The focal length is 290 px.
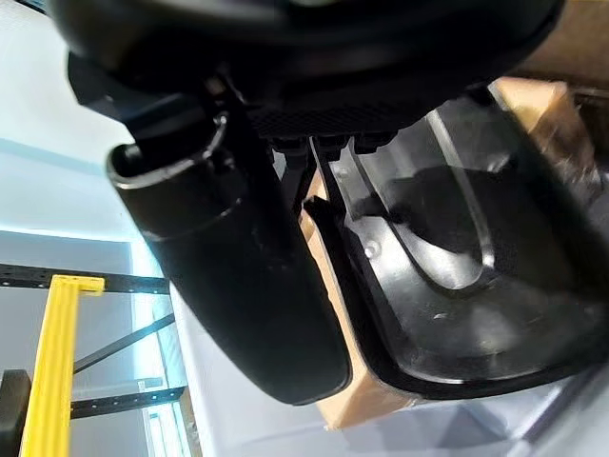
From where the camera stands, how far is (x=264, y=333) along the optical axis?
73 millimetres

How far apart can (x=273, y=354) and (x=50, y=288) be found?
0.812 m

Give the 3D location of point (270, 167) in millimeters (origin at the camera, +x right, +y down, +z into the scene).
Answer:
(-7, -15, 62)

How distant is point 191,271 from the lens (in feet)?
0.201

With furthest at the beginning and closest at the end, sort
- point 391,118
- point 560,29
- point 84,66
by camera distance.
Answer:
point 560,29 → point 391,118 → point 84,66

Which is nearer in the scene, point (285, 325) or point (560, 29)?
point (285, 325)

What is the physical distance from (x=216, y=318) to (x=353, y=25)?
0.064 meters

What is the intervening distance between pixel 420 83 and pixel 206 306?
0.064 metres

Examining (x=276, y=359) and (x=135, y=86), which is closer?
(x=135, y=86)

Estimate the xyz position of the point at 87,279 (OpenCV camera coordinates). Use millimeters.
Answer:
(-543, 113, 717)

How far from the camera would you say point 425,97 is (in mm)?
58

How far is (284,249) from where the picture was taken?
0.064 metres

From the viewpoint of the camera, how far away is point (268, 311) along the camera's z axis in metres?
0.070

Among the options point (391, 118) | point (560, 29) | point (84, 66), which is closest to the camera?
point (84, 66)

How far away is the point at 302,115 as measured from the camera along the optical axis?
0.062 m

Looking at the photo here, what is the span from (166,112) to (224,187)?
0.051 ft

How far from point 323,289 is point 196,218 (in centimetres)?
3.9

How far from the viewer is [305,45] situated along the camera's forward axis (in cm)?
4.6

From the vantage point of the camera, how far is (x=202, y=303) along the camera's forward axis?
0.217 ft

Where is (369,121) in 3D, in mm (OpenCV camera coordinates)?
(15, -26, 67)

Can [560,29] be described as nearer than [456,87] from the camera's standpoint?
No

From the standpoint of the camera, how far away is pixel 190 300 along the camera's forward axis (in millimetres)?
66
